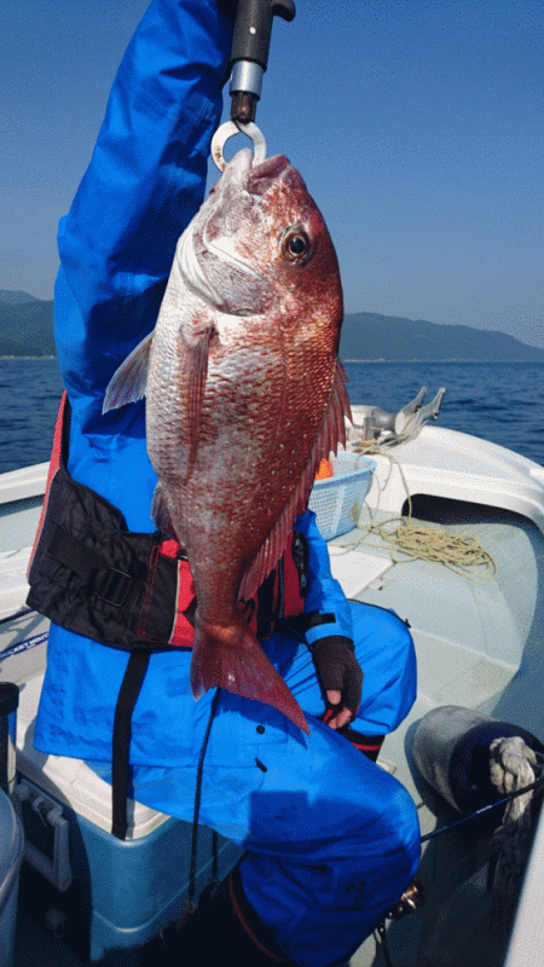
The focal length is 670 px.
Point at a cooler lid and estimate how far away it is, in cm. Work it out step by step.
Pixel: (73, 775)
Edges: (17, 722), (140, 838)
Size in pixels = √((140 − 17)² + (838 − 722)²) = 169 px
True size ≈ 30.0 cm
Distance = focal length × true size / size in pixels = 670 × 30.0 / 169 = 118.9 cm
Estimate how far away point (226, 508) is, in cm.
96.6
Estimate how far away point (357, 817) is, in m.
1.13
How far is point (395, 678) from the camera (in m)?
1.43
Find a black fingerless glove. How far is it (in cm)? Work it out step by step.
Pixel: (339, 669)
Edges: (325, 638), (356, 713)
Size in pixels = √((356 − 325)² + (713 − 638)²) = 81 px
True size ≈ 15.8 cm
Distance = focal length × true size / size in pixels = 670 × 15.8 / 81 = 130.7 cm
